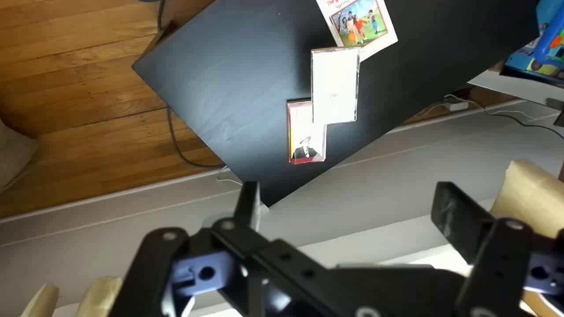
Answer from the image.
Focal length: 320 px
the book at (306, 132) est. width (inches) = 4.1
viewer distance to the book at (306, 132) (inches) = 34.7
